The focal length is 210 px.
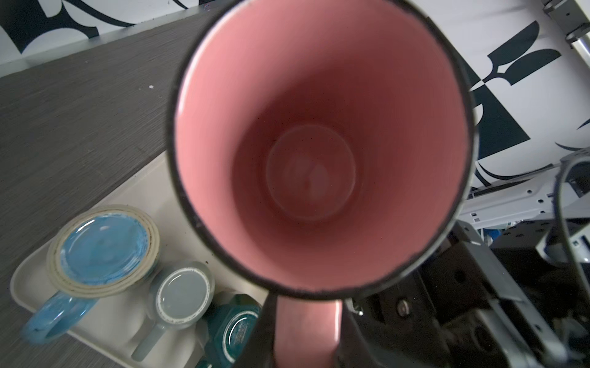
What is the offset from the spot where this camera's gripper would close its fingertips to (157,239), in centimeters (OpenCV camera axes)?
(-16.1, 1.6, 13.6)

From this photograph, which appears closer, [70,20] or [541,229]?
[541,229]

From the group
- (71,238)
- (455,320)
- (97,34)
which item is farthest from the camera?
(97,34)

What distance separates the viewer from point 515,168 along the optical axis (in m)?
0.741

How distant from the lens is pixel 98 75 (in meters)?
0.367

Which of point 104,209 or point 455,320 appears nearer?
point 455,320

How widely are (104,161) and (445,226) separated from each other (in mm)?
443

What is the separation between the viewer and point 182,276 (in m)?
0.235

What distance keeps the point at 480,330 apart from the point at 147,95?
527 millimetres

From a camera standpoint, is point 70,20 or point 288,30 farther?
point 70,20

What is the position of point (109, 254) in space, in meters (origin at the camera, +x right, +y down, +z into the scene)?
(-0.188, 0.072, 0.203)

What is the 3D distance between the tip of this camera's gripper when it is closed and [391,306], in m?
0.055

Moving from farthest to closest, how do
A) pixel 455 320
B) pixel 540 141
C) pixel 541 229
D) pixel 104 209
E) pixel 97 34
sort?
pixel 540 141
pixel 97 34
pixel 104 209
pixel 541 229
pixel 455 320

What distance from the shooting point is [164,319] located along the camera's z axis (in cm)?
21.2

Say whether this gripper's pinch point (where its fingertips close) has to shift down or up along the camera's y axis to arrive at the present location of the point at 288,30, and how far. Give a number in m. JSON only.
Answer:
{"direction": "up", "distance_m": 0.093}

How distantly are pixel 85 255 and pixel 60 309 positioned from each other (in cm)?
4.7

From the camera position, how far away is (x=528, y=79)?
1.825 feet

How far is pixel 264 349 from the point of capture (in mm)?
62

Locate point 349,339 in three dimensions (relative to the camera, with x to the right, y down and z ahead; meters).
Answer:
(0.015, 0.047, 0.063)

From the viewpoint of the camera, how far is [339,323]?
6.9cm

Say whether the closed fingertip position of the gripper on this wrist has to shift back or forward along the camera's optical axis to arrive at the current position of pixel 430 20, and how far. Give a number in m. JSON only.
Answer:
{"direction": "back", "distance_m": 0.038}

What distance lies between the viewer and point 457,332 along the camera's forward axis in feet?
0.312

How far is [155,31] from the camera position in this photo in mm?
459

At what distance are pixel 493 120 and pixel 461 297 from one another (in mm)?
801

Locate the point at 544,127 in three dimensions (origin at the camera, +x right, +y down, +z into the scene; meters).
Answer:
(0.733, -0.141, 0.618)

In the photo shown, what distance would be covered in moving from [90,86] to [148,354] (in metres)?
0.407

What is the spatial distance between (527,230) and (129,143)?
0.523m
